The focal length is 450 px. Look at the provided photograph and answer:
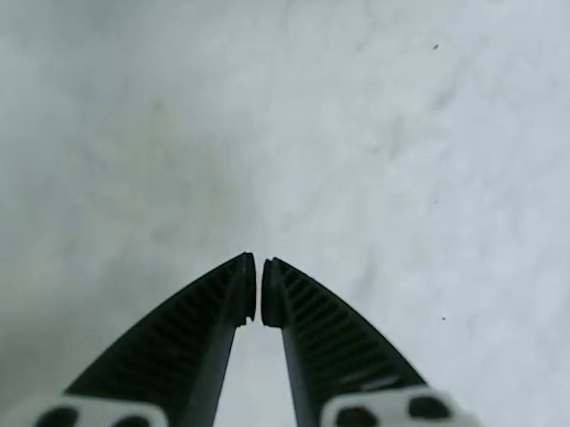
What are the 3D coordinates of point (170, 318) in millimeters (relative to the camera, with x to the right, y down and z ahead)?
(-27, 24, 104)

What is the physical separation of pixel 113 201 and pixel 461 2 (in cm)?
15.9

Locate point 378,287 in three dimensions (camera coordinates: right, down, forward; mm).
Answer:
(36, 28, 172)

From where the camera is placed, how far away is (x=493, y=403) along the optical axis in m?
0.174

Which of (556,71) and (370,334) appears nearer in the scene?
(370,334)

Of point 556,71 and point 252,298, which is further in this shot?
point 556,71

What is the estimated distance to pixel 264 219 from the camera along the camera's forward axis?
0.169 metres

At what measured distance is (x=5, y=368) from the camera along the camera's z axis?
15.4cm

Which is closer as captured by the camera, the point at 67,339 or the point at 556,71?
the point at 67,339

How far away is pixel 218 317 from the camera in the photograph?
107 mm

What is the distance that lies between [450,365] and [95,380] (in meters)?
0.135

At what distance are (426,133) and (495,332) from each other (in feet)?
0.266

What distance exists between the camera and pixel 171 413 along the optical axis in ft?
0.255

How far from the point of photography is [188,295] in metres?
0.113

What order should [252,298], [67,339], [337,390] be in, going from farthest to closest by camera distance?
[67,339] > [252,298] > [337,390]

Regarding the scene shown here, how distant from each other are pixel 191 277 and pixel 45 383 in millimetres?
61

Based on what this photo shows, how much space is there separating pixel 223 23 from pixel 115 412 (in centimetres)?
14.7

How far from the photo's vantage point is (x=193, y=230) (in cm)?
16.6

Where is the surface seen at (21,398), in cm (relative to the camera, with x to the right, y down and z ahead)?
(-9.1, 6.4, 15.3)

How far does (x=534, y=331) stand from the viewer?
7.00 inches

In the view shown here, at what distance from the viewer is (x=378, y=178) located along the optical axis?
0.176 m

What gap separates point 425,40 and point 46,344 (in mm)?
184

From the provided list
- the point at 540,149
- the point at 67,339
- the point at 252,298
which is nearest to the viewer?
the point at 252,298
